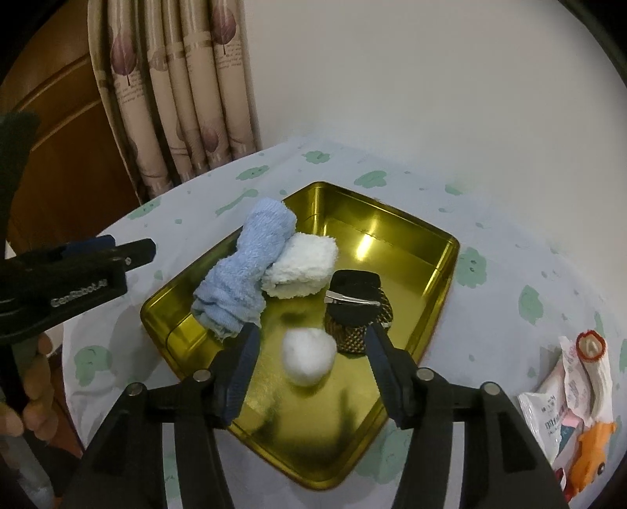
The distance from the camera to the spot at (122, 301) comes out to 200 millimetres.
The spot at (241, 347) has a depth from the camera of 90 millimetres.
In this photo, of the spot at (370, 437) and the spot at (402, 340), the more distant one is the spot at (402, 340).
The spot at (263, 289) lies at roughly 186 millimetres from the camera.
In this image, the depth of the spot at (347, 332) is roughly 181 millimetres.
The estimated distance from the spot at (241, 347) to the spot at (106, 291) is 77 millimetres.
